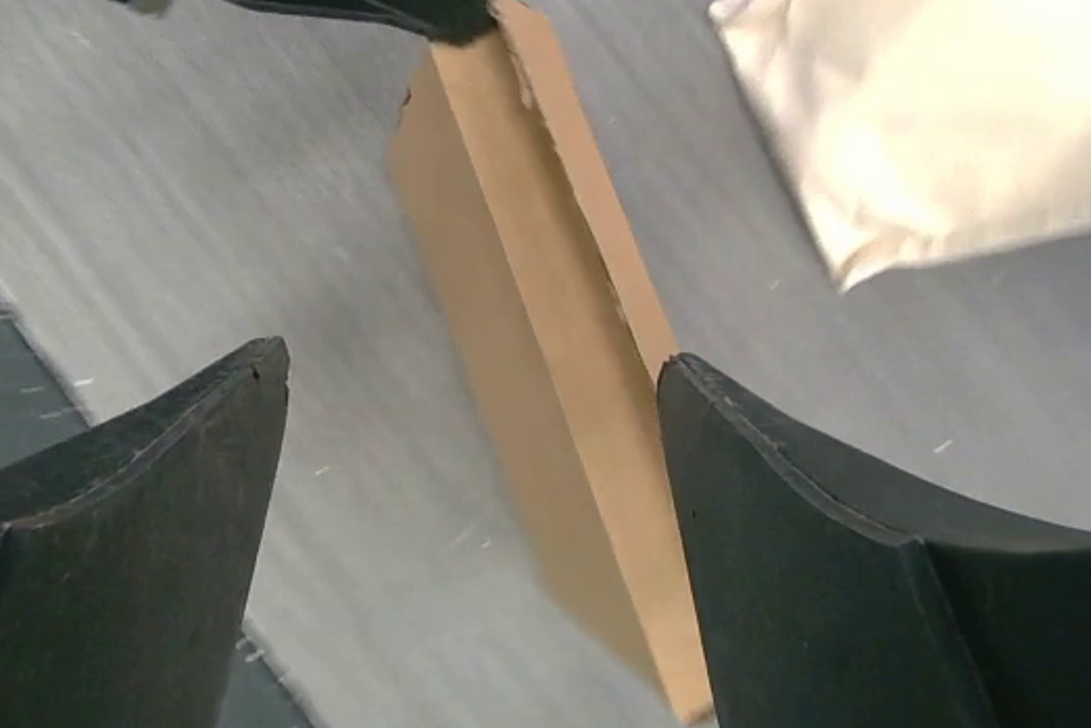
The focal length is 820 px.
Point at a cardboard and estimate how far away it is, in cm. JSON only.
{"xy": [535, 268], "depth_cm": 21.6}
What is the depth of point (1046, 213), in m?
0.288
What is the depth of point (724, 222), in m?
0.374
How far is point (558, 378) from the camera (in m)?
0.214
